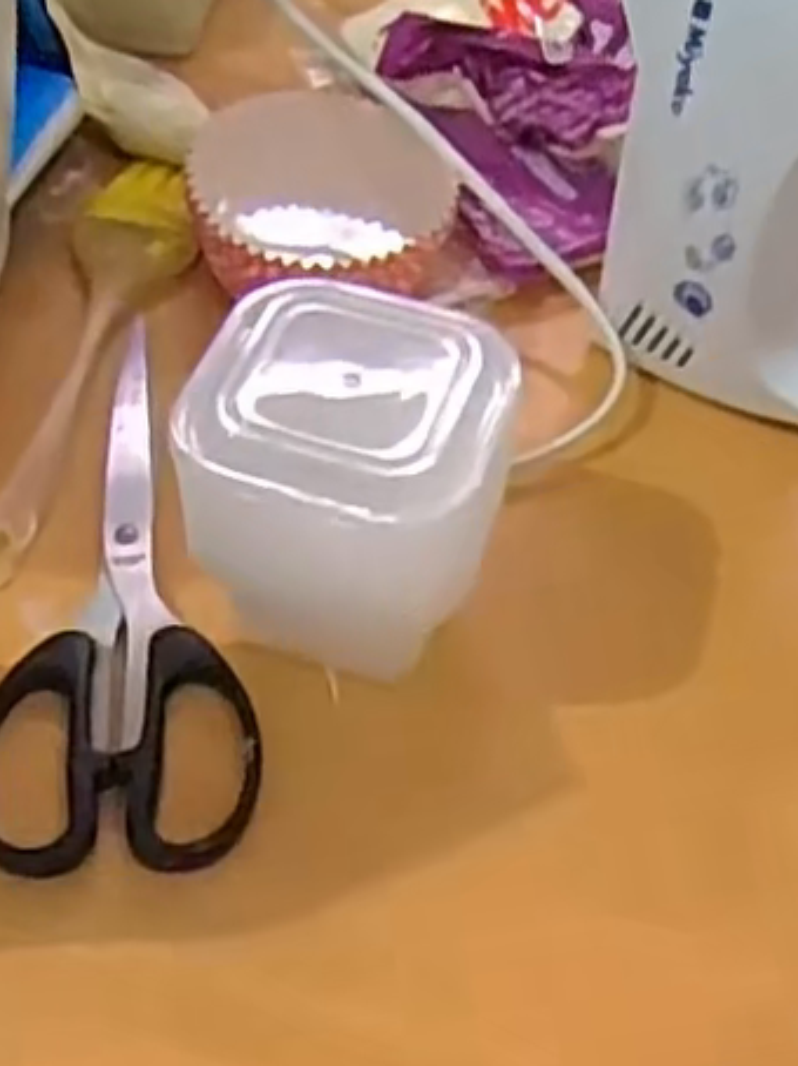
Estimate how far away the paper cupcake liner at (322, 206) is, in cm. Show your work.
Opposite edges: (188, 193), (459, 193)
Physical size ≈ 9.6 cm
Apparent size = 459 - 188 = 271 px
Focal length ≈ 1360 px
Distance = focal length · physical size / apparent size = 1360 · 9.6 / 271 = 48.2 cm
